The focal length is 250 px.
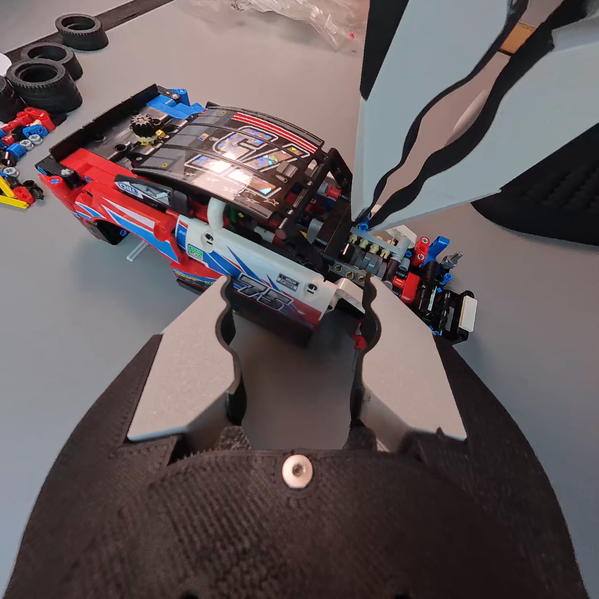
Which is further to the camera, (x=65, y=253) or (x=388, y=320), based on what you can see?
(x=65, y=253)

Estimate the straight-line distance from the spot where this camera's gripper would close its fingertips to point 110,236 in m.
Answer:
0.132

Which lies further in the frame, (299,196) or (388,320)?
(299,196)

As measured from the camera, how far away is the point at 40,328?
150 millimetres

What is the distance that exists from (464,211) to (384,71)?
0.210 metres

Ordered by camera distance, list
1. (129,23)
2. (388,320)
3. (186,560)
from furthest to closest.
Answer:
(129,23) → (388,320) → (186,560)

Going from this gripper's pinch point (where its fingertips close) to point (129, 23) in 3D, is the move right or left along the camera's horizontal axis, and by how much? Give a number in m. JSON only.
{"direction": "left", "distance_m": 0.205}

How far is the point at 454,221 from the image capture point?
235 mm

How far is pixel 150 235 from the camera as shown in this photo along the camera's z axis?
0.140 meters

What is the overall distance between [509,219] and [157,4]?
1.650 ft

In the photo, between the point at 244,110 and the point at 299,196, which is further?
the point at 244,110

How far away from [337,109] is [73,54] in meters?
0.264

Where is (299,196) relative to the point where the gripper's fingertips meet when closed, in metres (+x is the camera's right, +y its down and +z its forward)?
(0.000, -0.038, -0.024)

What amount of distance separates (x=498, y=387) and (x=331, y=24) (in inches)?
18.39

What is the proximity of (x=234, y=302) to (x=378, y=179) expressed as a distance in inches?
4.13

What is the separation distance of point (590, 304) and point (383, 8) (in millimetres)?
281

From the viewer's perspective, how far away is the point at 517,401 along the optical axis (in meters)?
0.170

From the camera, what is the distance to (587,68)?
2.46 inches

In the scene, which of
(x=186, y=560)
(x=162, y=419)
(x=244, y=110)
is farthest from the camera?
(x=244, y=110)

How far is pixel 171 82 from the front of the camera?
0.871 ft

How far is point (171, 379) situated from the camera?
0.073 m

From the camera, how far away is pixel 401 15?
68 millimetres

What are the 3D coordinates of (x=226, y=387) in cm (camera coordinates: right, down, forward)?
(-2.1, 2.5, 7.1)

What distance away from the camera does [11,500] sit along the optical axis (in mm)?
117

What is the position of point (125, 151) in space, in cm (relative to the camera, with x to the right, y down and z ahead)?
(-10.5, -8.9, 15.2)

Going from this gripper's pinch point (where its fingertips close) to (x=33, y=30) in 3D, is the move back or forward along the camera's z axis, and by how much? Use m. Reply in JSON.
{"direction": "forward", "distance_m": 0.119}

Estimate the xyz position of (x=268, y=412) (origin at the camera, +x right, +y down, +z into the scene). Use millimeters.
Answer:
(-18, 67, 148)
